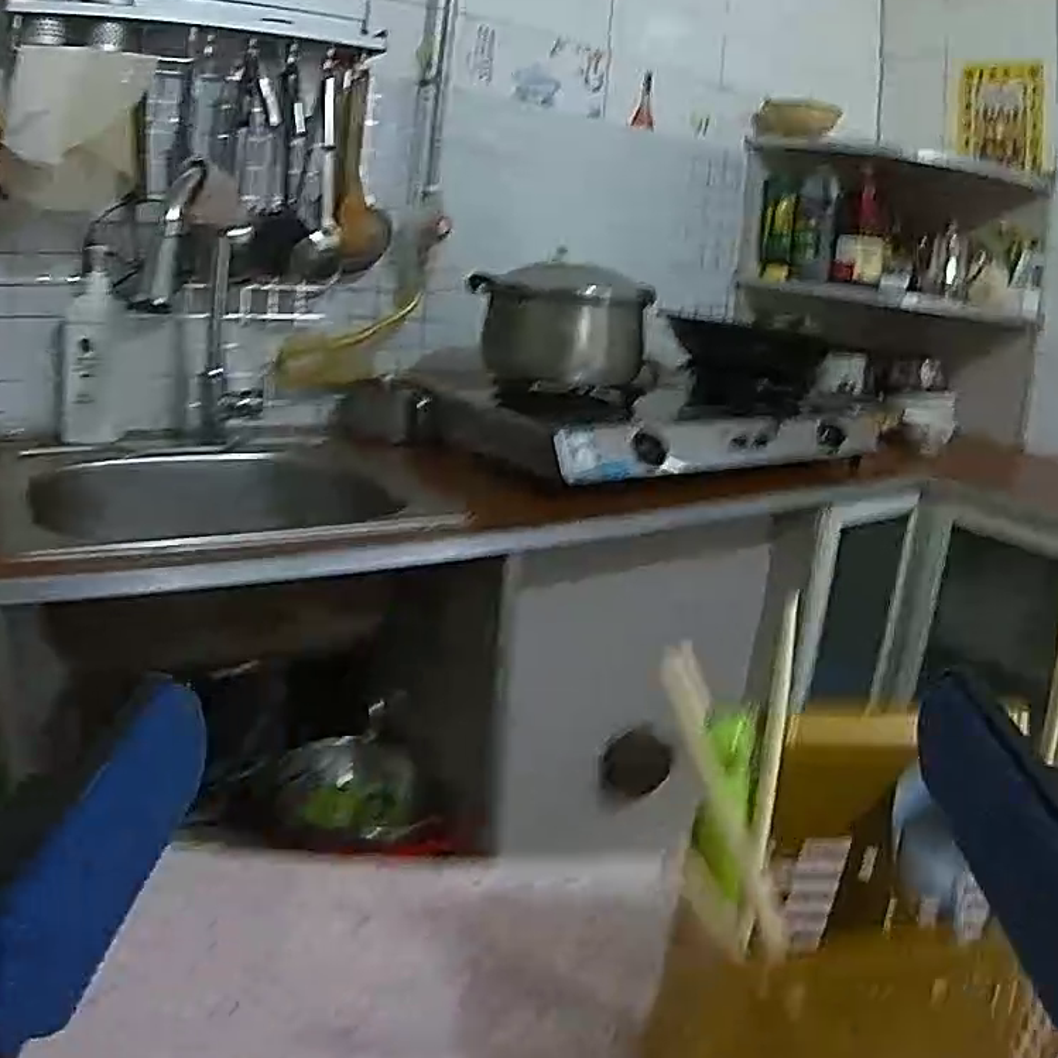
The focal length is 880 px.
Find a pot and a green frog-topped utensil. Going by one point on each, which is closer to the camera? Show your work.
Pot: pixel (565, 331), depth ≈ 121.5 cm
Green frog-topped utensil: pixel (728, 783), depth ≈ 26.4 cm
Depths: 26.4 < 121.5
Closer: green frog-topped utensil
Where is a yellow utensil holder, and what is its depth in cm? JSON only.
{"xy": [841, 1023], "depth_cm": 21.7}
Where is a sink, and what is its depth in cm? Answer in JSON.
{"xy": [212, 500], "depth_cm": 99.4}
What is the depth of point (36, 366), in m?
1.132
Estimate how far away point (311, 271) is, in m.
1.252
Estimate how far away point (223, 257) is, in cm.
112.4
